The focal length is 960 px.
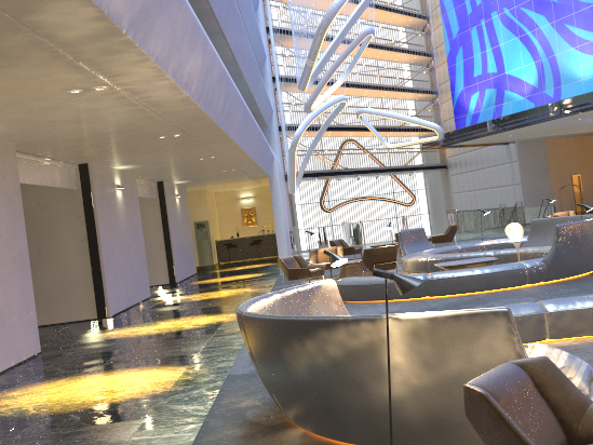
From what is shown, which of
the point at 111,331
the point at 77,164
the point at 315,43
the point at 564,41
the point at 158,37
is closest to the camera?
the point at 158,37

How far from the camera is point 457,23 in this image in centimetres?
4529

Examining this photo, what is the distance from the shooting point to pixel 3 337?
14.1 metres

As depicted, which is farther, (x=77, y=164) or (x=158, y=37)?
(x=77, y=164)

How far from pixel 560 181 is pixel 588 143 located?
4342 mm

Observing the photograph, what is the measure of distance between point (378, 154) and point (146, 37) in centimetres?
4928

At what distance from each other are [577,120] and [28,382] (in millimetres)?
31023

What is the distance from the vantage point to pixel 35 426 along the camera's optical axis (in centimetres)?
929

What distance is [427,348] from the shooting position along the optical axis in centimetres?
584

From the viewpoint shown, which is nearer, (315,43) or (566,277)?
(566,277)

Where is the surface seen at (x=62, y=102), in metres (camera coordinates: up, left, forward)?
(1.49, 2.90, 11.94)

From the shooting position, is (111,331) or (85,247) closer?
(111,331)

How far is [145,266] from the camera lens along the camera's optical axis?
86.3 feet

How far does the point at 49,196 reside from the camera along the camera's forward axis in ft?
69.6

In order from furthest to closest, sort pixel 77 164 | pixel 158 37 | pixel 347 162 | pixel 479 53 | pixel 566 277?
pixel 347 162
pixel 479 53
pixel 77 164
pixel 566 277
pixel 158 37

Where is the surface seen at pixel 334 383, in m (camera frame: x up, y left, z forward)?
(-1.08, -0.25, 6.42)

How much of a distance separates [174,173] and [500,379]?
81.0ft

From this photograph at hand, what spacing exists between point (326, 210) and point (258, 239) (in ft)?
68.2

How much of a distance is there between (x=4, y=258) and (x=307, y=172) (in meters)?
37.3

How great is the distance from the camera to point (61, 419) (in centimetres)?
946

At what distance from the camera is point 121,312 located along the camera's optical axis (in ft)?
73.1

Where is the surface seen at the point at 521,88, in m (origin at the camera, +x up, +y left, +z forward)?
(5.73, -9.57, 40.46)

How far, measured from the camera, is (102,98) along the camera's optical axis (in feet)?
39.6
